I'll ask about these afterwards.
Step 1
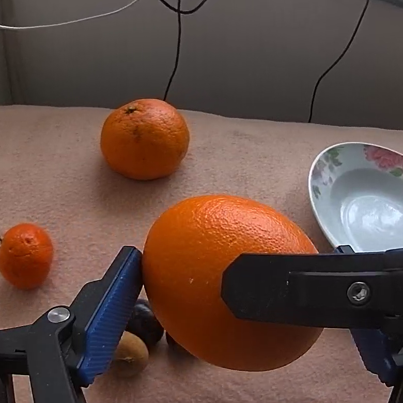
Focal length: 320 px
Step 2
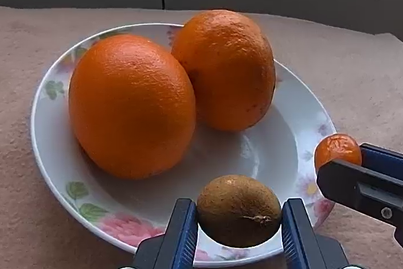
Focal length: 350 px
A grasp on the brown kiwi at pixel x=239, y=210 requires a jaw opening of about 2.8 cm.
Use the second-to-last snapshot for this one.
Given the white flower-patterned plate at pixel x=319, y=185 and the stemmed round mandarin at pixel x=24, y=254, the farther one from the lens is the white flower-patterned plate.
